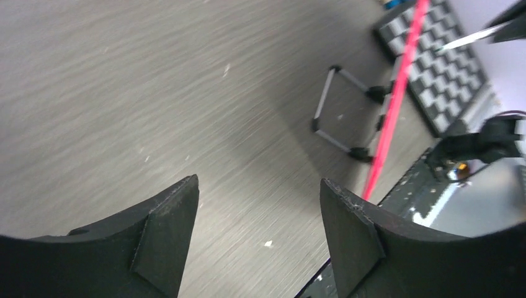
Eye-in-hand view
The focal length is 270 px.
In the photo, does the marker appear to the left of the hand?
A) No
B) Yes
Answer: A)
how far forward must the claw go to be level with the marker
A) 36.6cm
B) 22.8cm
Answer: B)
